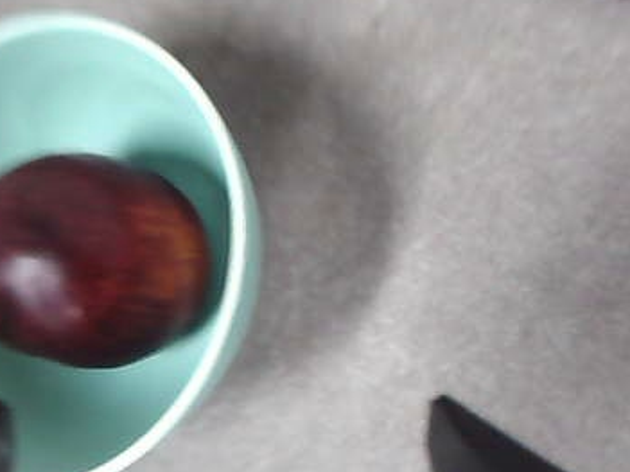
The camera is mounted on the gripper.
Q: how far is the teal bowl at <33, 85> in front of gripper along the direction its pointing
A: 120 mm
Q: how far is the dark maroon plum at <81, 250> in front of gripper along the direction its pointing
A: 79 mm
Q: what in-plane offset gets the end effector aligned with the teal bowl at <33, 85> in the wrist cam view
A: 52 mm to the left / 29 mm up
Q: gripper has to go right for the dark maroon plum at <81, 250>? Answer yes or no.
A: no
